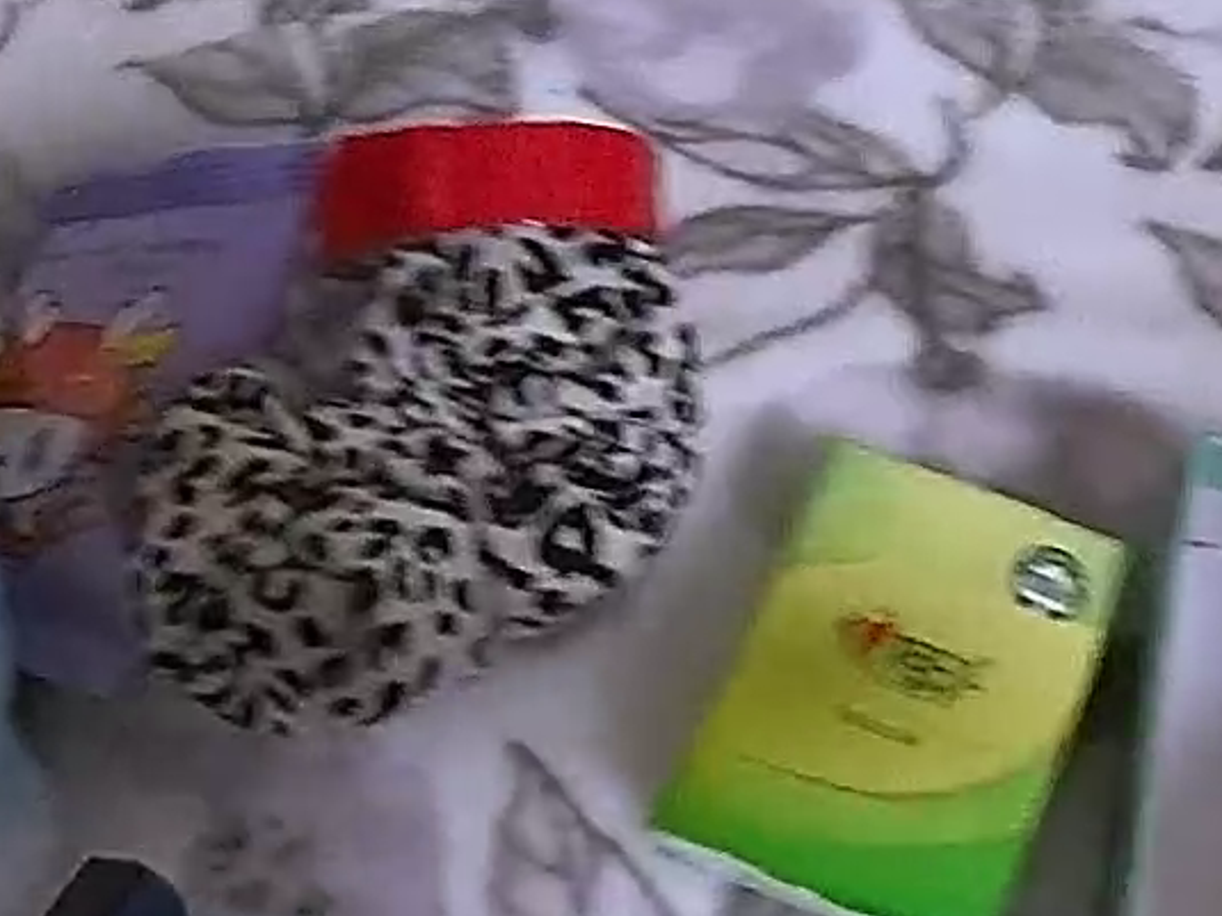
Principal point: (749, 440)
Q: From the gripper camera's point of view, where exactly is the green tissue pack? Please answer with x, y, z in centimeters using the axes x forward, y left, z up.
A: (18.2, -1.6, -3.5)
